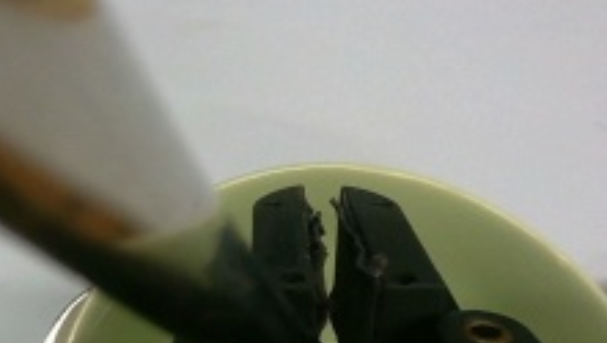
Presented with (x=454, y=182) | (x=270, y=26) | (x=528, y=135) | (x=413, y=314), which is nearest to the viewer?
(x=413, y=314)

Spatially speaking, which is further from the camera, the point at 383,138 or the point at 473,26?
the point at 473,26

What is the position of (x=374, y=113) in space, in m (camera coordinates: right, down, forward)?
(0.030, -0.024, 0.259)

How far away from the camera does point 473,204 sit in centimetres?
14.6

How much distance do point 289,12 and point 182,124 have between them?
0.093 meters

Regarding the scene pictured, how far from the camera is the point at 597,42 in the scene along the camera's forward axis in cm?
31.9

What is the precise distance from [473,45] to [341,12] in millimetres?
66

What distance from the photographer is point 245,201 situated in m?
0.128

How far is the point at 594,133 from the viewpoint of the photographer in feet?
0.893

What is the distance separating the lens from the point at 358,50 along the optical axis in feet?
0.938

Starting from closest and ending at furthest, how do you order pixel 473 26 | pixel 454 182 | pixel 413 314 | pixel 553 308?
pixel 413 314 < pixel 553 308 < pixel 454 182 < pixel 473 26

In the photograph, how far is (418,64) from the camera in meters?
0.285

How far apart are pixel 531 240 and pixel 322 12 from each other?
0.190 metres

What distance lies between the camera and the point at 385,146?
247mm

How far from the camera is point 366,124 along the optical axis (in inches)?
9.99

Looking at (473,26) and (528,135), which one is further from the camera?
(473,26)

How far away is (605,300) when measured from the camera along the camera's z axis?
13.3cm

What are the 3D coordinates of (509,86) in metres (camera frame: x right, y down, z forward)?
(0.094, -0.039, 0.285)

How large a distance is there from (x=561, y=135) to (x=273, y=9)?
0.145m

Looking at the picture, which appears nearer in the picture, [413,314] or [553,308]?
[413,314]

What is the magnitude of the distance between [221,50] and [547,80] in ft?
0.505

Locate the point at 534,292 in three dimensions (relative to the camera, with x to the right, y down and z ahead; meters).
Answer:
(0.054, 0.029, 0.142)
